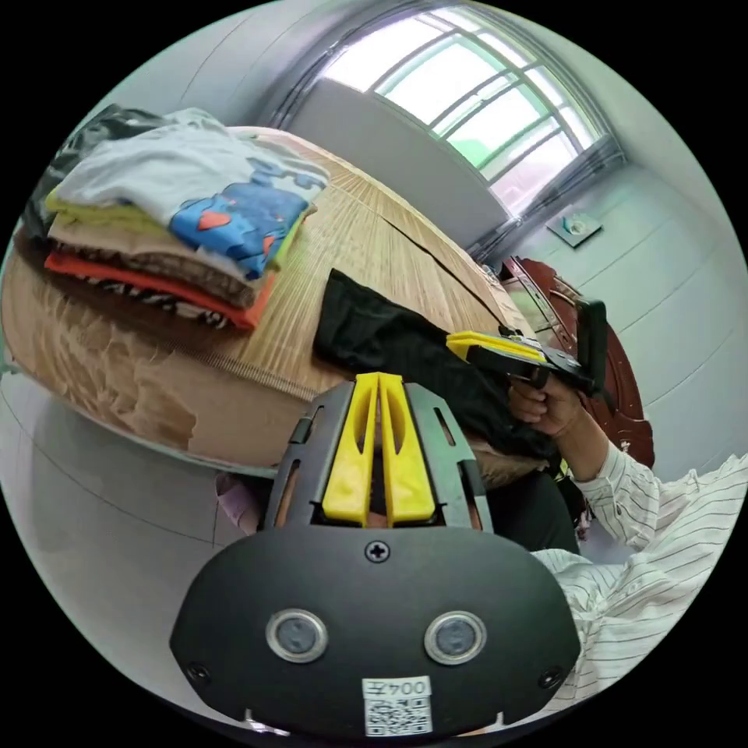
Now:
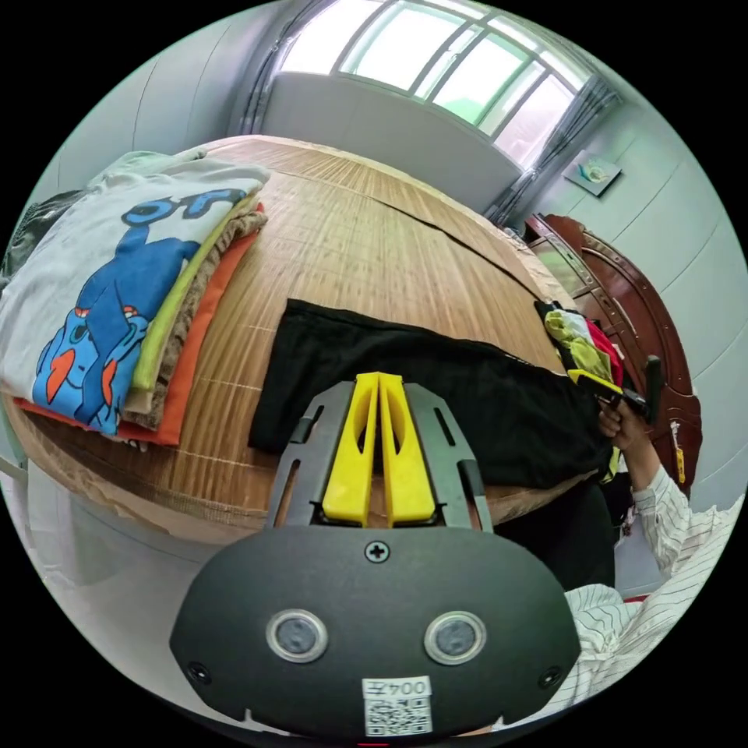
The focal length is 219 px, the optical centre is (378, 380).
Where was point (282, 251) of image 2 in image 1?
[323, 237]
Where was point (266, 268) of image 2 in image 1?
[312, 245]
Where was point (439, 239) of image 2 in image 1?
[428, 261]
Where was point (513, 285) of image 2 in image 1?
[483, 311]
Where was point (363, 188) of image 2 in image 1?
[375, 207]
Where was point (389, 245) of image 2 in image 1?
[394, 257]
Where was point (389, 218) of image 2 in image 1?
[394, 235]
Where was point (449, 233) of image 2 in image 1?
[436, 258]
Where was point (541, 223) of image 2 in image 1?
[517, 265]
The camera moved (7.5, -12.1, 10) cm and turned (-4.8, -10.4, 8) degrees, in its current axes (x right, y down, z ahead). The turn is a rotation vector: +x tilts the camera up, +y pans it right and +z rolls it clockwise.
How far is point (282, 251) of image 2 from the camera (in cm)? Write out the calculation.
Same point in image 1: (323, 237)
Lens distortion: too large to triangulate
Depth ~ 33.8 cm
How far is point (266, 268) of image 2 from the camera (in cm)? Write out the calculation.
Same point in image 1: (312, 245)
Lens distortion: too large to triangulate
Depth ~ 30.6 cm
